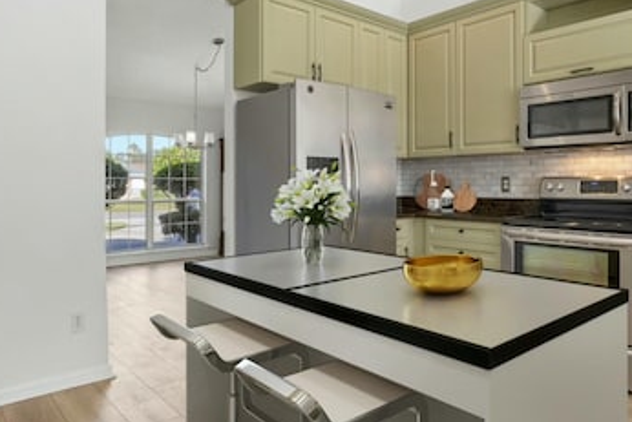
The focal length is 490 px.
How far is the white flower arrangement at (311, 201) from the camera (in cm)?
184.1
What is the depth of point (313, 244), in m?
1.91
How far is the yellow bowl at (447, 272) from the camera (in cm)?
134.6
